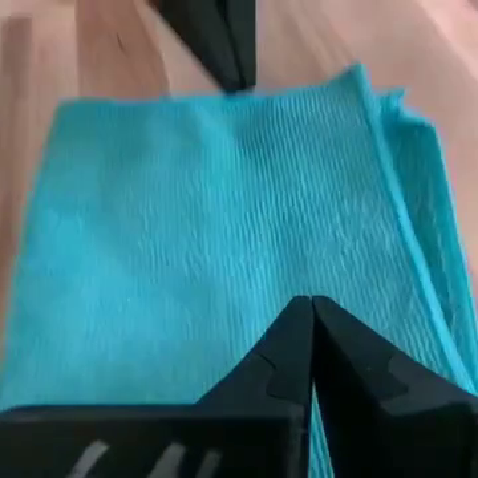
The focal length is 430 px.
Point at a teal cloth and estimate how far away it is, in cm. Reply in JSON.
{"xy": [222, 205], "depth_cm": 16.9}
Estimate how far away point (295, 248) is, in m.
0.156
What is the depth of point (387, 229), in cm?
15.6
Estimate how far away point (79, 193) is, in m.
0.179
